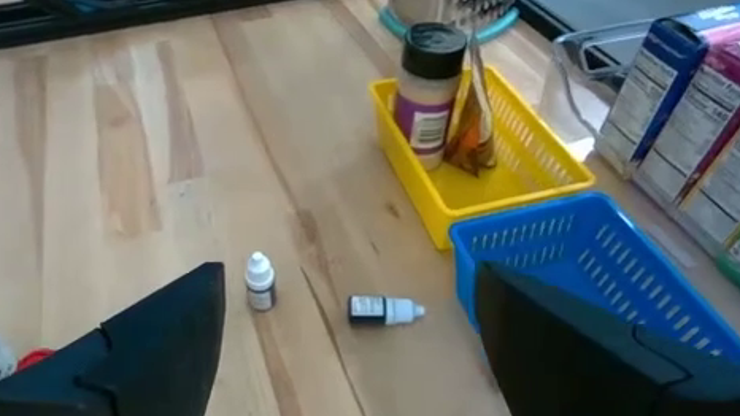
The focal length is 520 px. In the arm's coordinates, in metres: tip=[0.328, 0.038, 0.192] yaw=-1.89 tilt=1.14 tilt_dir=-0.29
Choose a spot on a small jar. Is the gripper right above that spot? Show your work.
Small jar: pixel (434, 42)
Going straight down, the gripper lands: below the picture
Offset right in the picture ≈ 0.068 m
Offset up in the picture ≈ 0.274 m
Picture right, in the arm's axes = (cos(yaw), sin(yaw)) = (cos(-1.89), sin(-1.89)) = (-0.314, -0.949)
Picture up, in the arm's axes = (-sin(yaw), cos(yaw)) = (0.949, -0.314)
Move = offset right * picture right + offset up * picture up = 0.068 * (-0.314, -0.949) + 0.274 * (0.949, -0.314) = (0.239, -0.151) m
New position = tip + move = (0.328, 0.038) + (0.239, -0.151) = (0.567, -0.113) m
Length of the move = sqrt(0.239^2 + (-0.151)^2) = 0.283 m
Lined up (within 0.02 m)? 0.283 >= 0.02, so no
